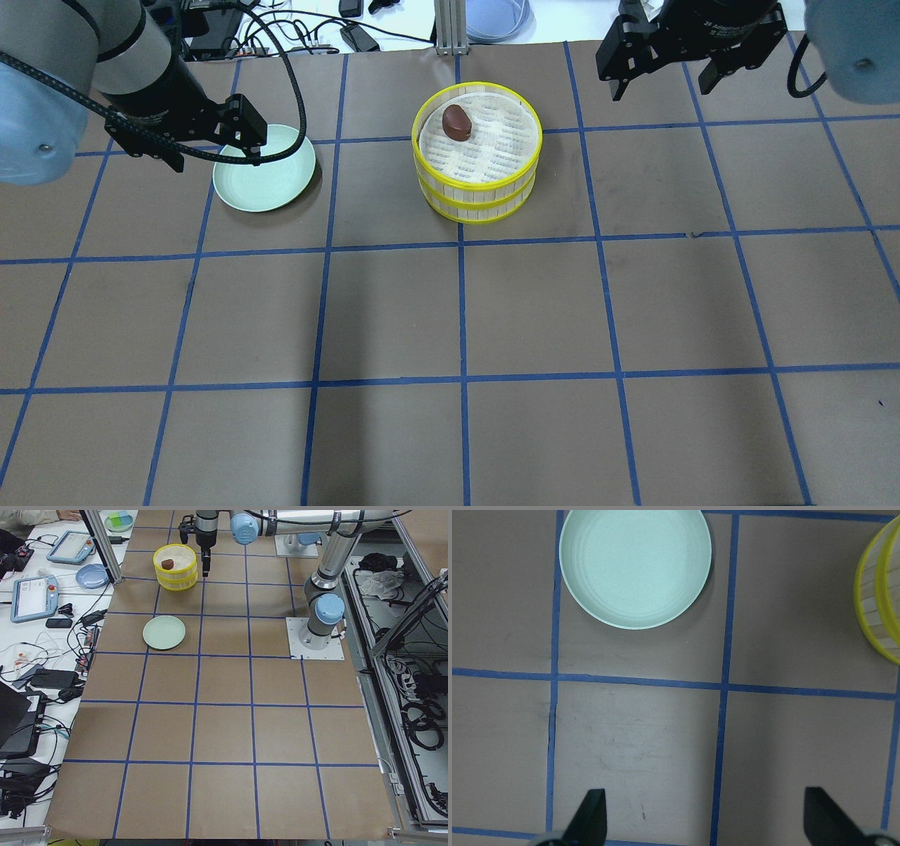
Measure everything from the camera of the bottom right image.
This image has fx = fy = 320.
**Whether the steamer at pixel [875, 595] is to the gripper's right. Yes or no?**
Yes.

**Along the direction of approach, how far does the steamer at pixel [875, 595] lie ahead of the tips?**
242 mm.

